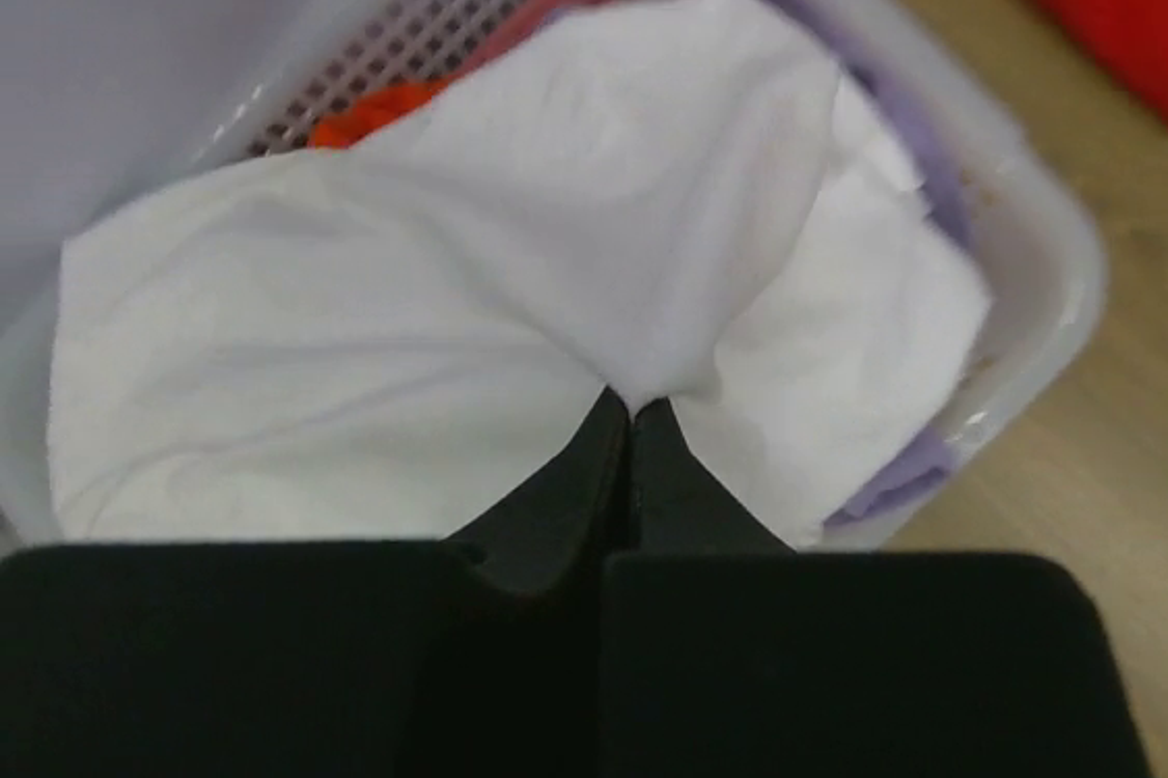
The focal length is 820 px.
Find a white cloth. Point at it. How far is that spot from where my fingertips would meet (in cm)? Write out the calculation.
Where the fingertips would meet: pixel (634, 403), depth: about 14.9 cm
White cloth: pixel (316, 343), depth: about 27.1 cm
Forward = object depth - fingertip depth = 27.1 - 14.9 = 12.2 cm
Right of the fingertips: about -11.2 cm
Down from the fingertips: about -0.4 cm
Total distance = sqrt(forward^2 + right^2 + down^2) = sqrt(12.2^2 + (-11.2)^2 + (-0.4)^2) = 16.6 cm
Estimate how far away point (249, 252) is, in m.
0.287
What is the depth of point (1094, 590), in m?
0.371
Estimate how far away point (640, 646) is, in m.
0.031
